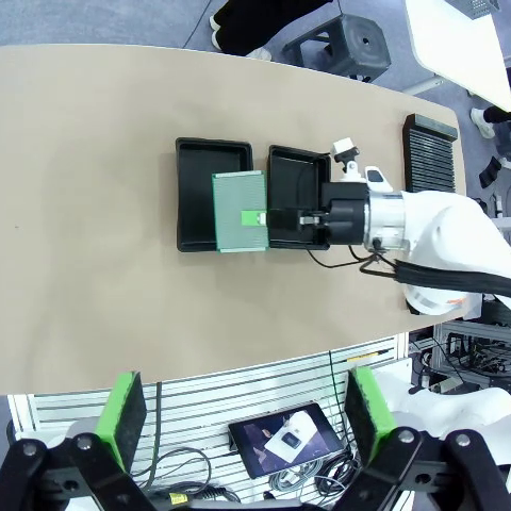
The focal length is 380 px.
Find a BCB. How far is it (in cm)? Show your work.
Location: (240, 211)
Endpoints: (238, 171), (243, 251)
Size in the image = sqrt((243 - 238)^2 + (251 - 171)^2) = 80 px
Actual size ≈ 11.8 cm
Distance from the camera = focal length * actual size / size in the image = 380 * 11.8 / 80 = 56.0 cm
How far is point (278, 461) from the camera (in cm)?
76.8
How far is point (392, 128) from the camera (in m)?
0.838
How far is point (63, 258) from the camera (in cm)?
56.5
